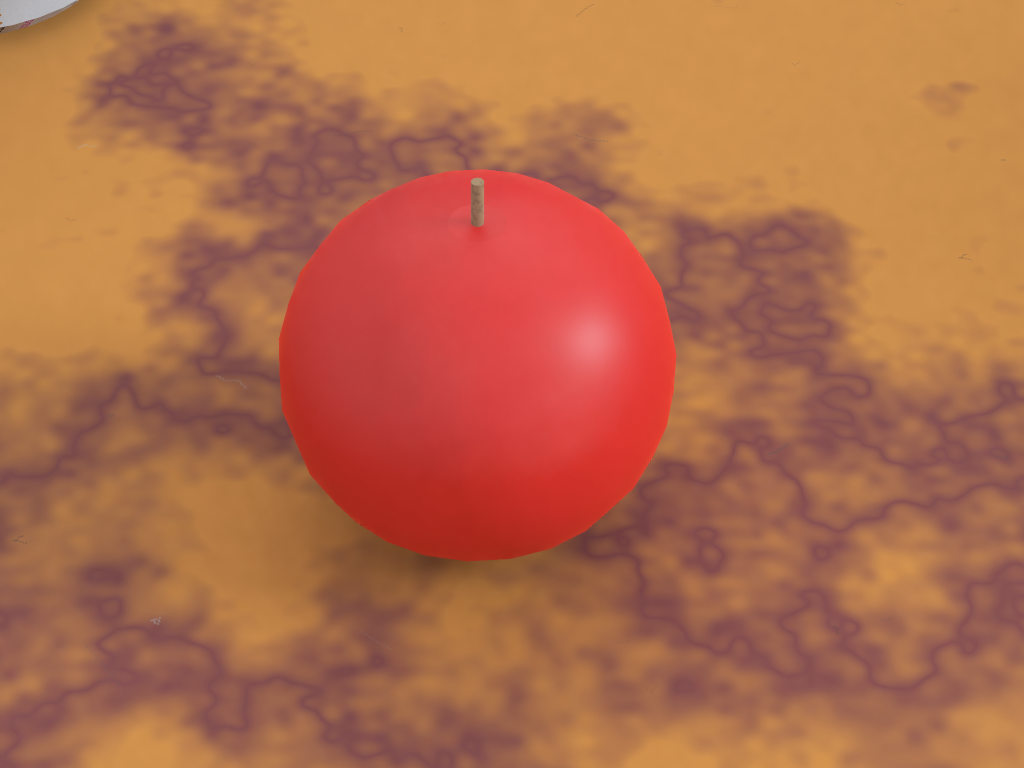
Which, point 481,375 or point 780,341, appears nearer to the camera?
point 481,375

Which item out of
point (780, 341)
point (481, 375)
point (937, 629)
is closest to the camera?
point (481, 375)

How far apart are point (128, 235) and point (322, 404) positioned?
5.26 inches

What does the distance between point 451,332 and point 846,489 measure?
112 mm

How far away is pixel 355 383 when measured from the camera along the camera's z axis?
0.481 metres

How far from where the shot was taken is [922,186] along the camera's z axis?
620mm

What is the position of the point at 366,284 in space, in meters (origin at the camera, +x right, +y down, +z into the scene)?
(-0.028, -0.019, 0.484)

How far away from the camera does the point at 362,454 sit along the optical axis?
1.588 feet

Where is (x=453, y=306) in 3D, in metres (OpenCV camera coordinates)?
(-0.011, -0.015, 0.476)

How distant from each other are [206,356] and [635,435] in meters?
0.124

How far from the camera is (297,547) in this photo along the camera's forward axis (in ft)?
1.729

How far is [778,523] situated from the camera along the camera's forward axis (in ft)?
1.751

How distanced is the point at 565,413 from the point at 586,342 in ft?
0.047

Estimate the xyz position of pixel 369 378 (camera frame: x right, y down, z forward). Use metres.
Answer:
(-0.027, -0.001, 0.479)

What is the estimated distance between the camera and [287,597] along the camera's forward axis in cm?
51.6

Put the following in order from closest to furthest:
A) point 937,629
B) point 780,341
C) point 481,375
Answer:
point 481,375, point 937,629, point 780,341

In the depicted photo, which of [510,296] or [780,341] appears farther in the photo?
[780,341]

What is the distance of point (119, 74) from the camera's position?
65.1 cm

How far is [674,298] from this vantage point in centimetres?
58.7

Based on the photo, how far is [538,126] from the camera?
2.087ft

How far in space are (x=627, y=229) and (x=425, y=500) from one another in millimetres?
143

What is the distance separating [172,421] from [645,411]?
119 millimetres

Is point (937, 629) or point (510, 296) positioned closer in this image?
point (510, 296)
